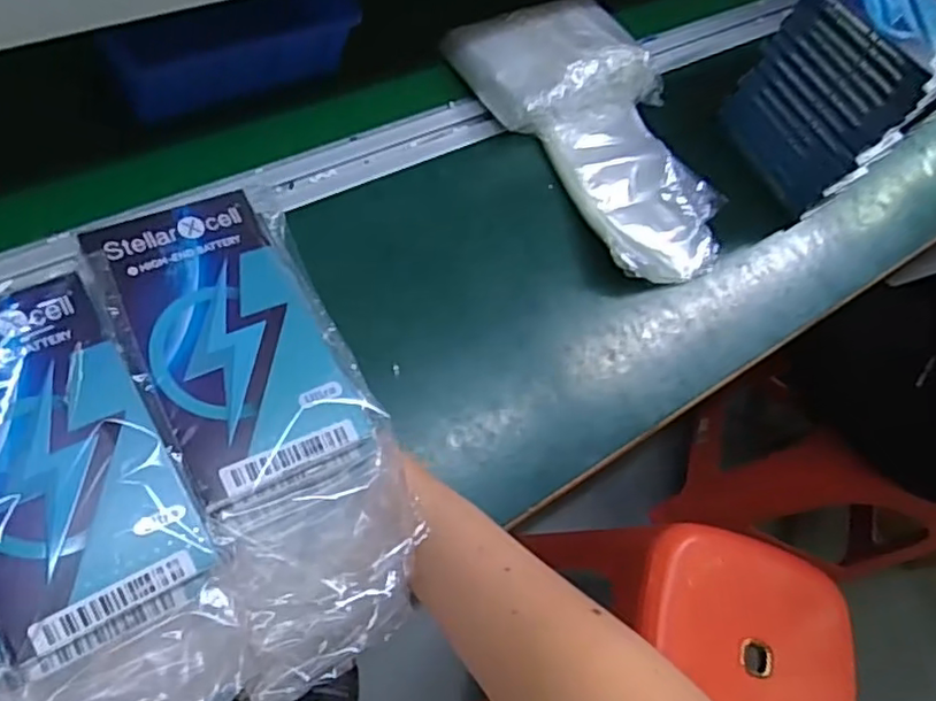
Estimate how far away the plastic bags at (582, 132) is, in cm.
67.5
